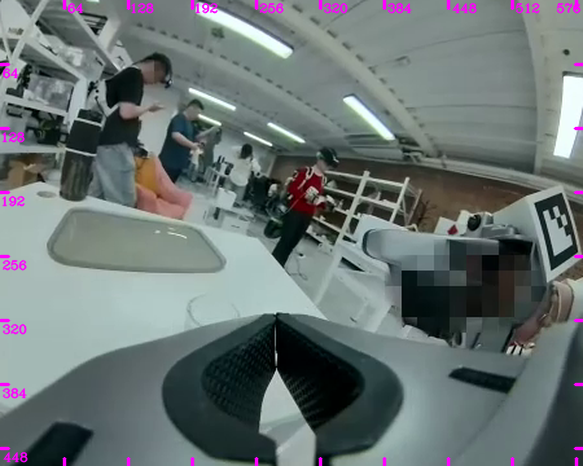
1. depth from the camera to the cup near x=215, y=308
roughly 0.7ft
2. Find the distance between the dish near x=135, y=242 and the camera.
roughly 1.2ft
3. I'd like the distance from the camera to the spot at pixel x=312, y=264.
roughly 11.1ft
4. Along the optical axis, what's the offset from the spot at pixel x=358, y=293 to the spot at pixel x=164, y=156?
roughly 2.9ft
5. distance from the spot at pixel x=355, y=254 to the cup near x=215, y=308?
roughly 4.3ft
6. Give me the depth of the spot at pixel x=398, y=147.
roughly 11.9ft
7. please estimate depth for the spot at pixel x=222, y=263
roughly 1.5ft
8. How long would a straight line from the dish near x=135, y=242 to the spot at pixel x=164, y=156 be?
roughly 8.3ft
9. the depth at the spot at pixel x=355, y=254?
roughly 4.5ft
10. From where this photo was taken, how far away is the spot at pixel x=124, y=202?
roughly 3.8ft
